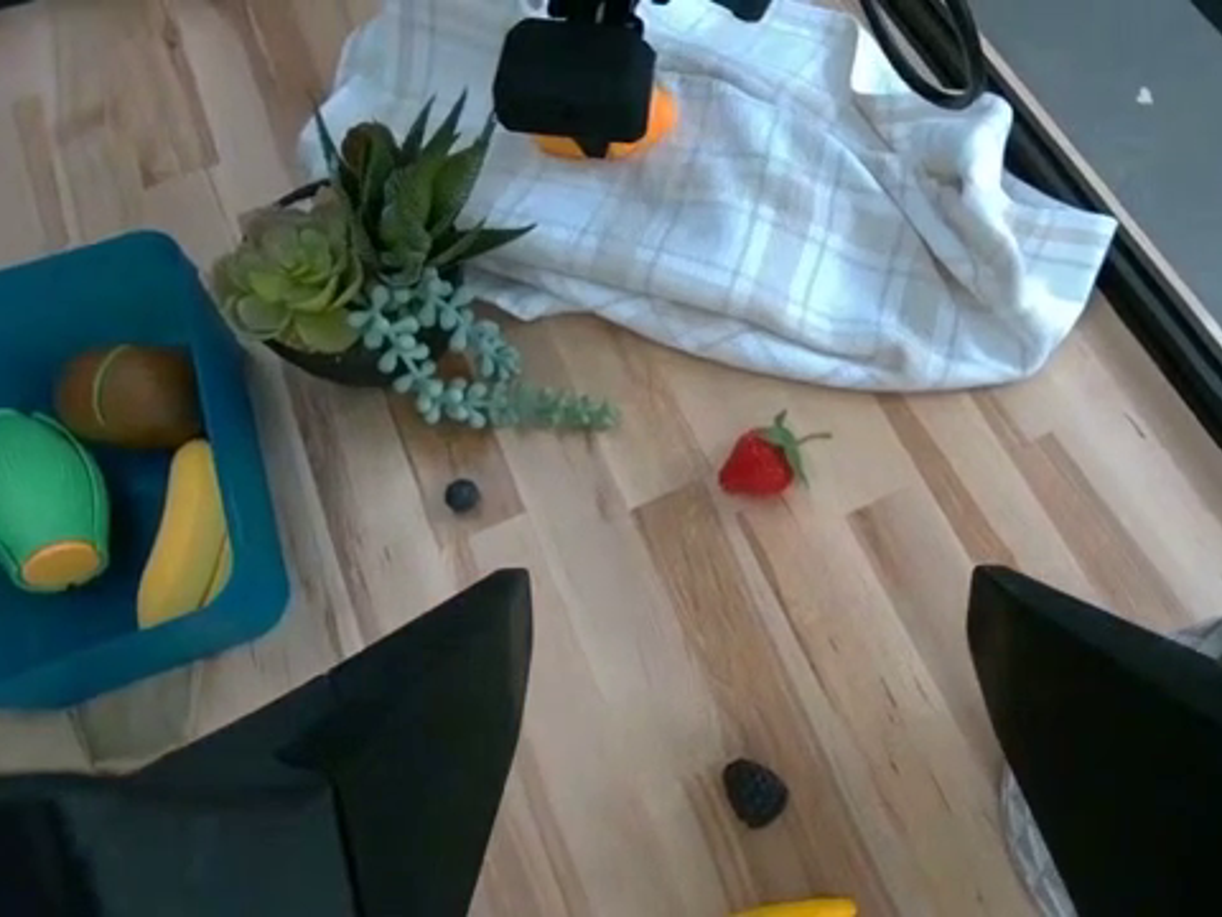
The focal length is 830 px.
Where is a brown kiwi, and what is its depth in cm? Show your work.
Position in the image: (128, 390)
Endpoints: (128, 345), (128, 447)
Size in pixels = 447 − 345 = 102 px
True size ≈ 4.5 cm
Distance = focal length × true size ÷ size in pixels = 830 × 4.5 ÷ 102 = 36.6 cm
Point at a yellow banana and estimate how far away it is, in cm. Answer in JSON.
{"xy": [187, 533], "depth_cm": 34.9}
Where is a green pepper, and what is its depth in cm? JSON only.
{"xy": [39, 497], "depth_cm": 34.3}
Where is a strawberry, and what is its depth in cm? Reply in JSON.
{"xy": [757, 459], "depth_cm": 37.4}
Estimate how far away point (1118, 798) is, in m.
0.075
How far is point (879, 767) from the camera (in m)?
0.347
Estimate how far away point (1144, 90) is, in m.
1.664
